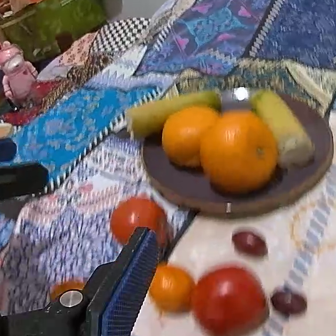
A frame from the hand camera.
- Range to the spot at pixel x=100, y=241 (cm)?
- roughly 28.3 cm
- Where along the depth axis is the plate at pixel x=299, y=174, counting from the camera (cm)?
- roughly 27.4 cm
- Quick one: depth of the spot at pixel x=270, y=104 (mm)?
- roughly 324 mm
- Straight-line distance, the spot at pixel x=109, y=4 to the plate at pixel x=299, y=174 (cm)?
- roughly 176.7 cm
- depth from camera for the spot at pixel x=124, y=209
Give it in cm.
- roughly 25.5 cm
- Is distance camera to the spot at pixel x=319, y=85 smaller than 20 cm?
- no
